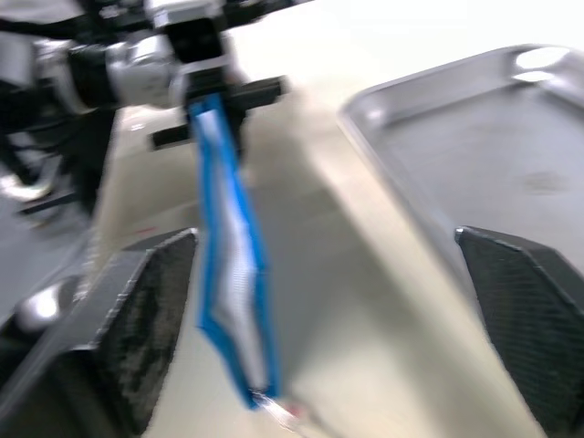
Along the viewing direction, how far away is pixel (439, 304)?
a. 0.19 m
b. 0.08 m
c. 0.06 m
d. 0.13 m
a
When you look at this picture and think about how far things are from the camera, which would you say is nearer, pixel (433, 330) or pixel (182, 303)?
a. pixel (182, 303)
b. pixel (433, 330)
a
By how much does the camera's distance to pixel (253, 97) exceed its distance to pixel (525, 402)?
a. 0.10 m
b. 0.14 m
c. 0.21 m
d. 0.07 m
c
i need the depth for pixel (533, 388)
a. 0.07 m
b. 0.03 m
a
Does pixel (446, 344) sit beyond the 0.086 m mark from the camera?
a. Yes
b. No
a
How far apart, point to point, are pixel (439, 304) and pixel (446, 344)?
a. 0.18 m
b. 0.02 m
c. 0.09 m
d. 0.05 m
b
